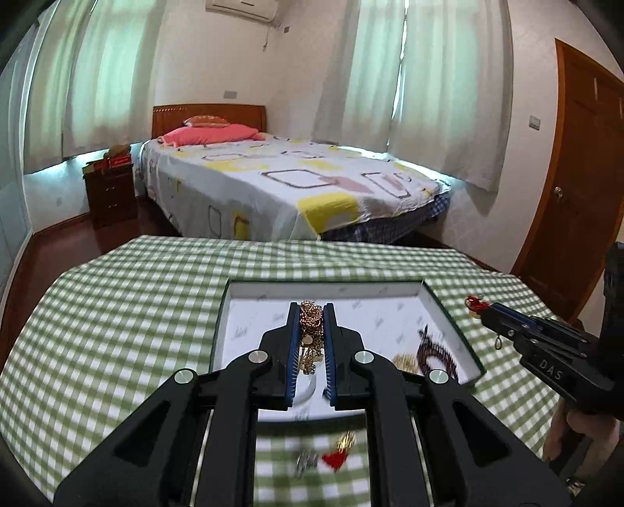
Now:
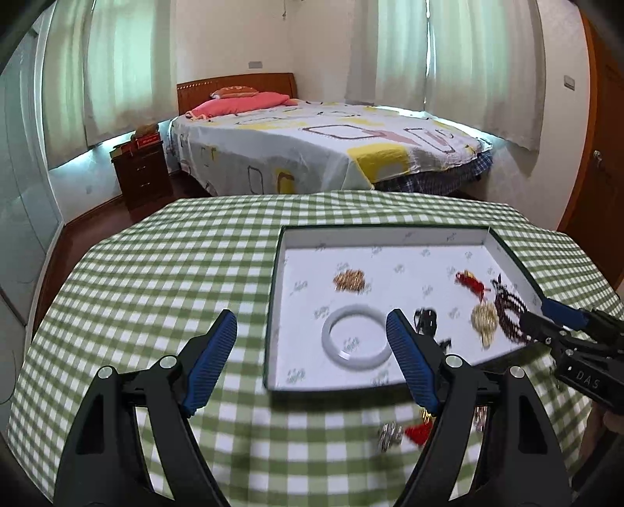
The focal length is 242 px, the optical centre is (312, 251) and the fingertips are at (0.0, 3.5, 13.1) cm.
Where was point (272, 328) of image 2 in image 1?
[214, 369]
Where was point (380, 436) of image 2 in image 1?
[299, 460]
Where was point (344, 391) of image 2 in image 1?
[270, 423]
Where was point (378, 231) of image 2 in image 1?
[313, 286]
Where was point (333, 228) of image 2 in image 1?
[273, 283]
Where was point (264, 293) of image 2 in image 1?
[210, 338]
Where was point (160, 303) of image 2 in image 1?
[124, 338]
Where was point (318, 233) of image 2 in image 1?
[259, 287]
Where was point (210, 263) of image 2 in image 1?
[166, 306]
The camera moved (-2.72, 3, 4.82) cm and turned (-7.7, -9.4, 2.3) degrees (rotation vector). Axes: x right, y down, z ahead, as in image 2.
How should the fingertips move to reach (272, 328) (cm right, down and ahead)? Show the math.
Same point in image 1: (214, 369)
Lens distortion: too large to triangulate
Estimated depth ≈ 20.0 cm
Right of the camera ≈ -3.5 cm
Down from the camera ≈ 6.6 cm
Offset = (right, down, depth) - fingertips = (-3.5, 6.6, 20.0) - (0.0, 3.5, 13.1) = (-3.5, 3.1, 6.9) cm
Would the fingertips close on that exact spot? no
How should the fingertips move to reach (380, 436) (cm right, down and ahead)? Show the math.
Same point in image 1: (299, 460)
Lens distortion: too large to triangulate
Estimated depth ≈ 14.0 cm
Right of the camera ≈ 5.2 cm
Down from the camera ≈ 14.3 cm
Offset = (right, down, depth) - fingertips = (5.2, 14.3, 14.0) - (0.0, 3.5, 13.1) = (5.2, 10.8, 0.9) cm
Would the fingertips close on that exact spot? no
